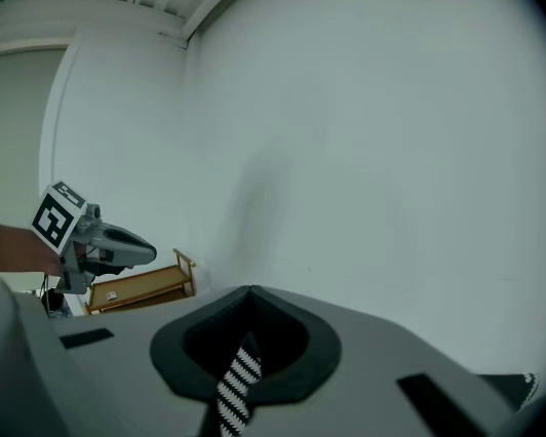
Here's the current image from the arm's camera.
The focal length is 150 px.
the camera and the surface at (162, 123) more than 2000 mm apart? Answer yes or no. No
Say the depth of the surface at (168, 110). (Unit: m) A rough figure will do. 0.90
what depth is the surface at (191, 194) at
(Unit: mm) 1099
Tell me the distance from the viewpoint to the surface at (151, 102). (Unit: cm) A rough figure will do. 78
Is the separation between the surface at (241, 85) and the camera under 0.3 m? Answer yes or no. No
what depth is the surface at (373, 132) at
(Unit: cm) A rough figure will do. 39
